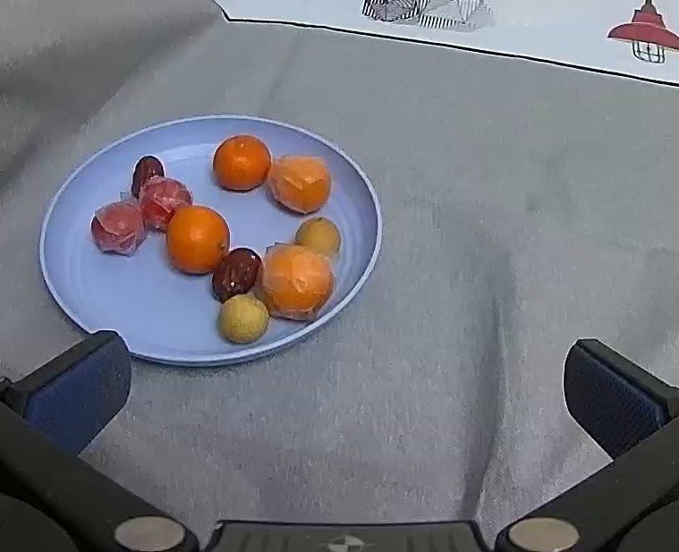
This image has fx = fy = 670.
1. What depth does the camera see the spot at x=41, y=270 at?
0.344m
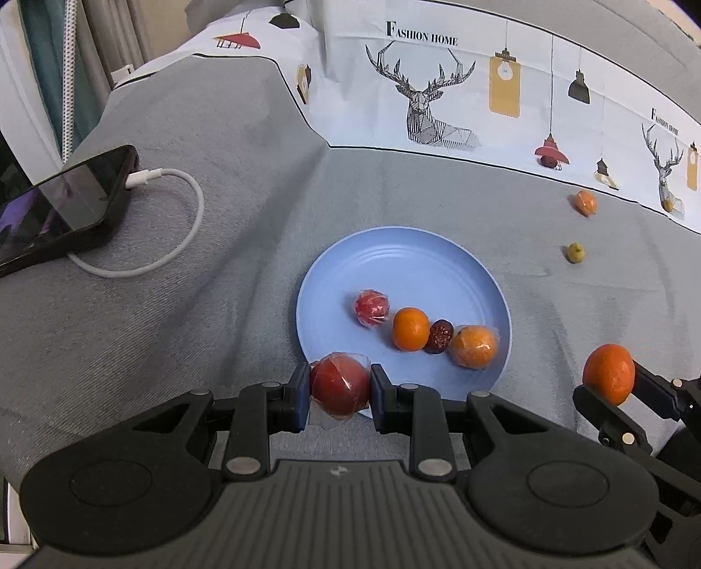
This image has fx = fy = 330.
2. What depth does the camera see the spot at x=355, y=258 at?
0.326m
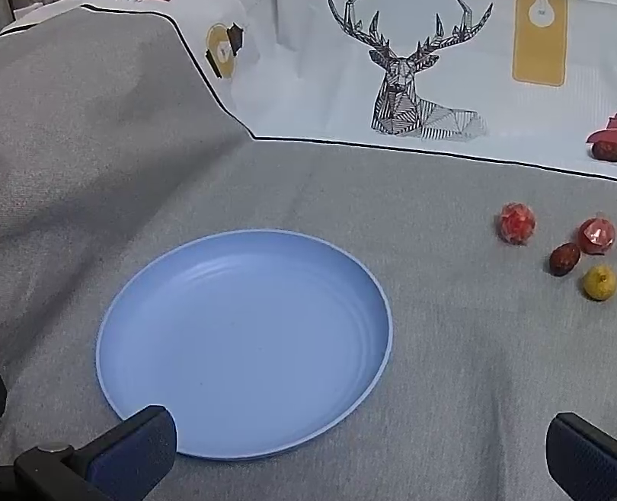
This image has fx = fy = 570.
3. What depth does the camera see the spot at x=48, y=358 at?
0.379m
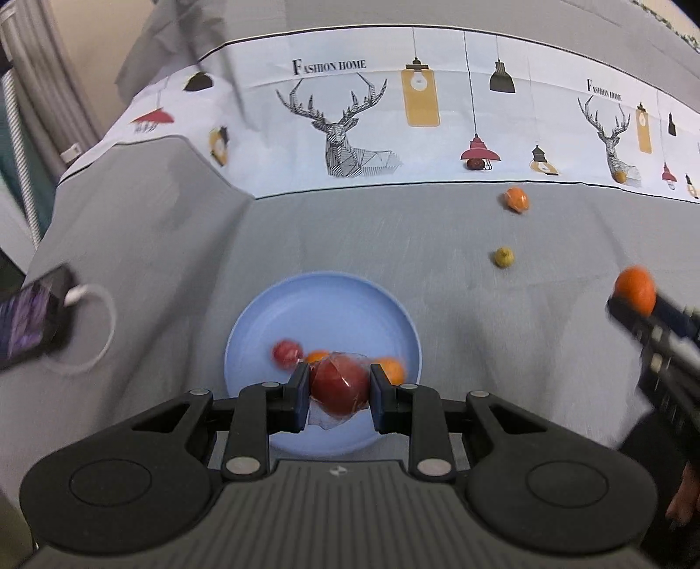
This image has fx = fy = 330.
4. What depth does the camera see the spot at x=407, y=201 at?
0.470m
